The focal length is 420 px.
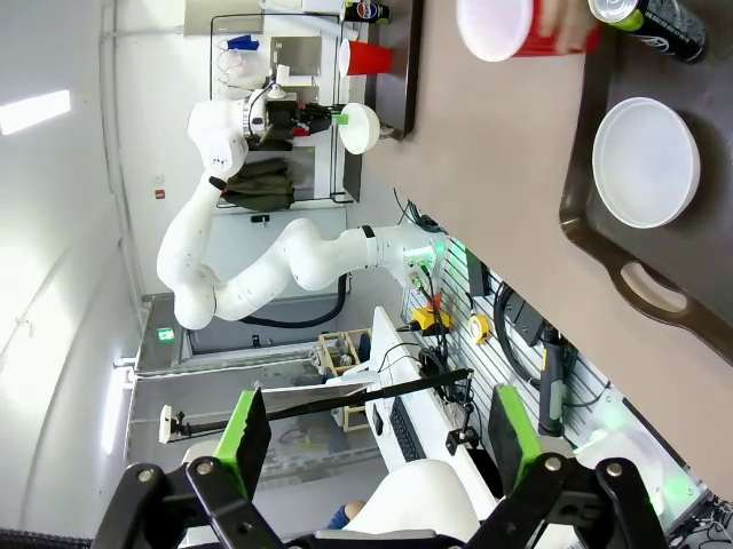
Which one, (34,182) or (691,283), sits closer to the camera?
(691,283)

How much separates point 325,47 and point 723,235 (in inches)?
155.43

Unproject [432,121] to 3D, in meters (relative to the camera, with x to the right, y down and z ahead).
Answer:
(0.115, -0.310, 0.750)

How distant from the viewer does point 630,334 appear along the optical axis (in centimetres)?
37.8

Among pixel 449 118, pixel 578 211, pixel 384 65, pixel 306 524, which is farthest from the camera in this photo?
pixel 306 524

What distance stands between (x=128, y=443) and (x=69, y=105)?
284.0 centimetres

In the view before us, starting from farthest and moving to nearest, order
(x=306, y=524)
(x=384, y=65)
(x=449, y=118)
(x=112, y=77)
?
(x=112, y=77)
(x=306, y=524)
(x=384, y=65)
(x=449, y=118)

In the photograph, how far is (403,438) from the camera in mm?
1342

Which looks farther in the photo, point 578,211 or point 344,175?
point 344,175

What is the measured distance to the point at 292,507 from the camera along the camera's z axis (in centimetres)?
276.5

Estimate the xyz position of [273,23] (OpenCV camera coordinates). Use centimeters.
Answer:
(-90.5, -238.0, 320.8)

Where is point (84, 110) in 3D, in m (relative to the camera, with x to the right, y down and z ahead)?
(-2.486, -1.496, 2.752)

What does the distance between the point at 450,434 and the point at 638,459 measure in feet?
1.886

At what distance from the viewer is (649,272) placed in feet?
1.135

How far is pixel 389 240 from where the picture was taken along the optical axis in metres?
1.089

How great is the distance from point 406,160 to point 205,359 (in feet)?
12.806

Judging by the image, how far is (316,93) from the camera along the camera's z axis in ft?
12.163

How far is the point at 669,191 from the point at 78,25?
401.6 centimetres

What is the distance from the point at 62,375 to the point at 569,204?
325.5 centimetres

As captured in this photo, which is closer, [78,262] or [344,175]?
[78,262]

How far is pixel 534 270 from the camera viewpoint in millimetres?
532

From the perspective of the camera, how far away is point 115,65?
9.930ft

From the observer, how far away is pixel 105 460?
8.894 ft
